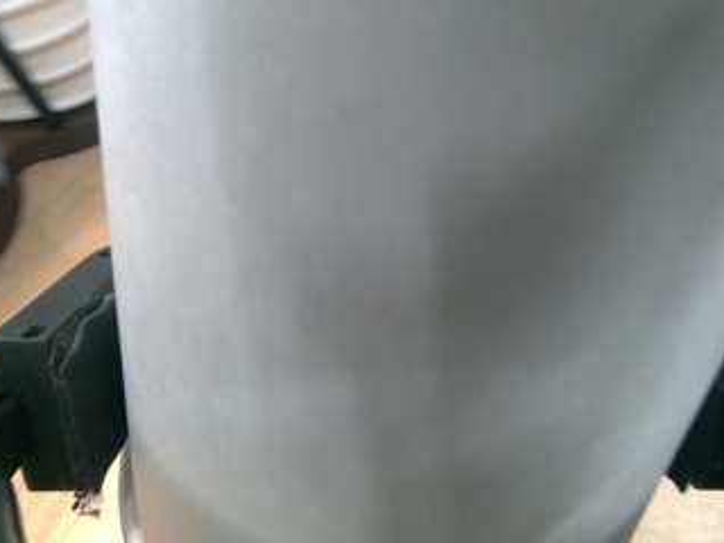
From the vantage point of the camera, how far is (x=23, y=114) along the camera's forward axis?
191 millimetres

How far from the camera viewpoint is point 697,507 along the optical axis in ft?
0.434

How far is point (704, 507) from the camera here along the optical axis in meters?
0.132

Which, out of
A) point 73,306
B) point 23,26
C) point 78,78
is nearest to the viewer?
point 73,306

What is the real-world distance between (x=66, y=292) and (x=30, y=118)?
166mm

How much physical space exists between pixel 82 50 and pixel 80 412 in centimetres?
17.7

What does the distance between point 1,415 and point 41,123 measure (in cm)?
17.8

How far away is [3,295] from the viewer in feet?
0.548

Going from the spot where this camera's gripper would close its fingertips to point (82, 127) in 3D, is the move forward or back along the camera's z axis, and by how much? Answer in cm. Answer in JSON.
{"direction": "forward", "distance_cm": 8.6}

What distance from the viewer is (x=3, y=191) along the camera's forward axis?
0.181 metres

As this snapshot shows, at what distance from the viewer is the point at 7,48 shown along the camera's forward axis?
17.0cm

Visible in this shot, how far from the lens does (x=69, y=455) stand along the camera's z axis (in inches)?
2.69

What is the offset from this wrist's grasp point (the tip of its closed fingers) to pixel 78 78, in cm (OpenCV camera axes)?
(-11.9, -8.6, 7.9)

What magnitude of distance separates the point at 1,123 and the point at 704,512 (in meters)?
0.279

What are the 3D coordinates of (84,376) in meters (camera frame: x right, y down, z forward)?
(-0.040, 0.015, 0.068)

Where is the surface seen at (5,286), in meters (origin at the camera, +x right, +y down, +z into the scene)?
(-0.128, 0.005, 0.169)

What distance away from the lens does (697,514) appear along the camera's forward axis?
13.2 cm

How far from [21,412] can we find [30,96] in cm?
17.0

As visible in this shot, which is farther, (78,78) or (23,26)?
(78,78)

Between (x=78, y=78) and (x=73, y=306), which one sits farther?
(x=78, y=78)

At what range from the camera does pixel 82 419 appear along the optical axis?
0.069 m

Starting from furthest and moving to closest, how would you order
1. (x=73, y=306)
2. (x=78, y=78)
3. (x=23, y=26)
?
1. (x=78, y=78)
2. (x=23, y=26)
3. (x=73, y=306)

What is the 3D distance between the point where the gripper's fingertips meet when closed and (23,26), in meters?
0.168

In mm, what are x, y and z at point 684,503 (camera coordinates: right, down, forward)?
(85, 61, 133)
